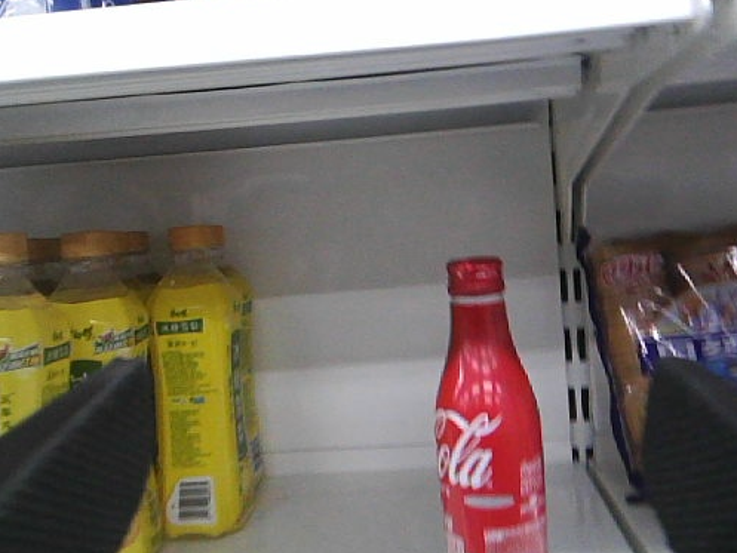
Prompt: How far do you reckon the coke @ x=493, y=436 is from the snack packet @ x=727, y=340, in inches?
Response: 10.0 in

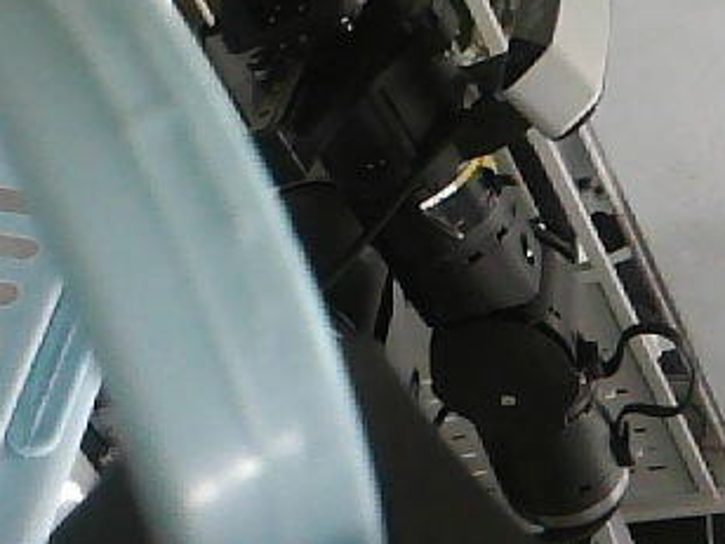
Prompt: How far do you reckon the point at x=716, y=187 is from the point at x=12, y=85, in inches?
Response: 52.1 in

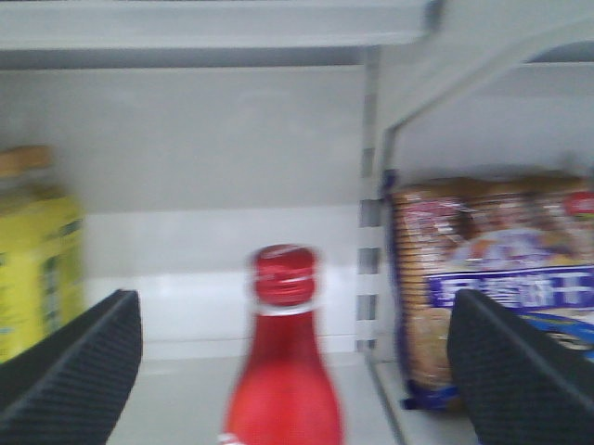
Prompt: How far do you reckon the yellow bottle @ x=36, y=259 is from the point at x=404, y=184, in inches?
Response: 11.4 in

